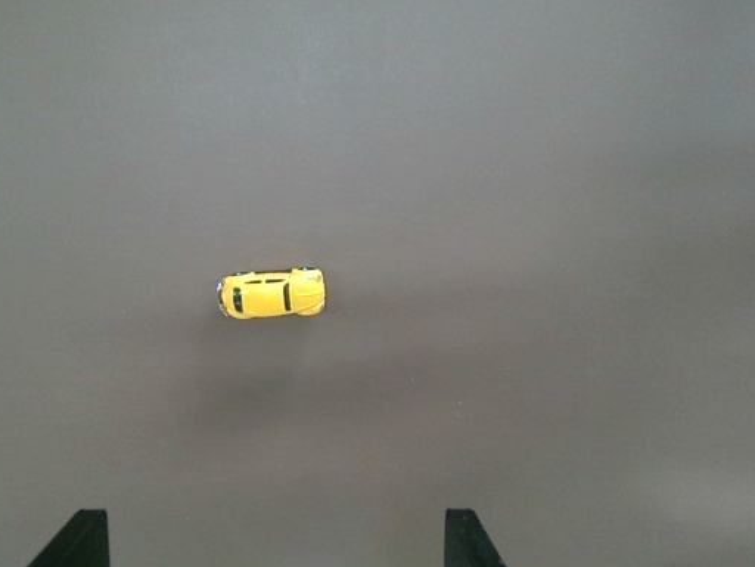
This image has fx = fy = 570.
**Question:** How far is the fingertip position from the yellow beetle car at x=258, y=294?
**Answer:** around 417mm

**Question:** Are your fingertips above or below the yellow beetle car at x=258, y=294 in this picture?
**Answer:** below

